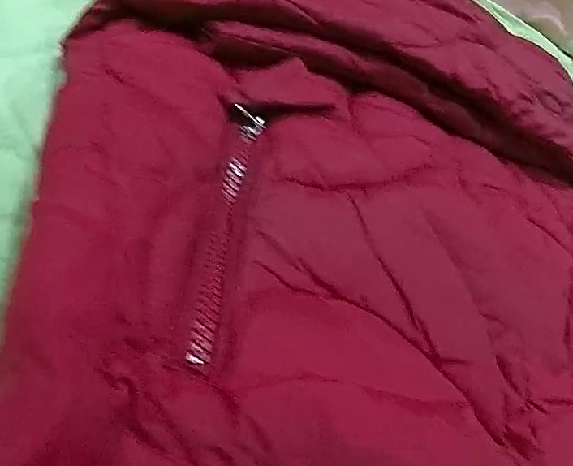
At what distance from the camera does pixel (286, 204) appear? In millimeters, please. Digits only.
215

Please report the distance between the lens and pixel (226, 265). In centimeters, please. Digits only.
17.4

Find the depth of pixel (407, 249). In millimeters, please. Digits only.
234

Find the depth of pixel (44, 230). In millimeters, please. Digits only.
136

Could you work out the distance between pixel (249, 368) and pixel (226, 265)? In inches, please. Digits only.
1.6

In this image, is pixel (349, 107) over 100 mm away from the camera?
yes

